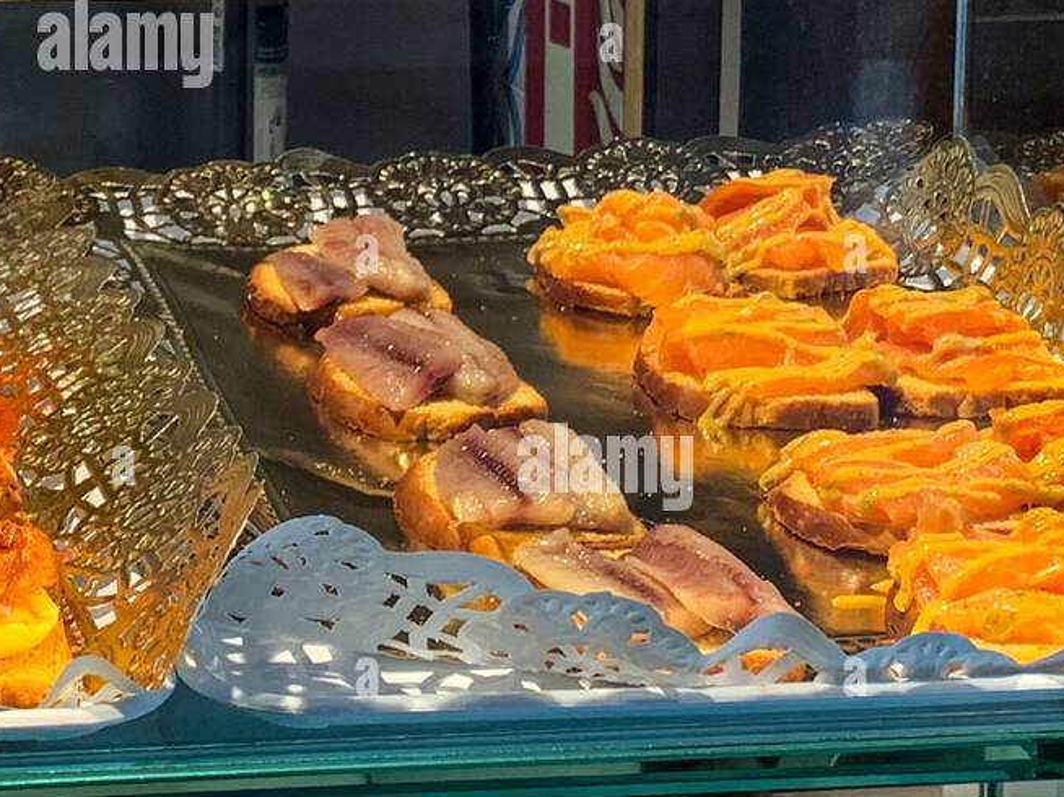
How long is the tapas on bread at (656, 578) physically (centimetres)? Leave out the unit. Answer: 8.9
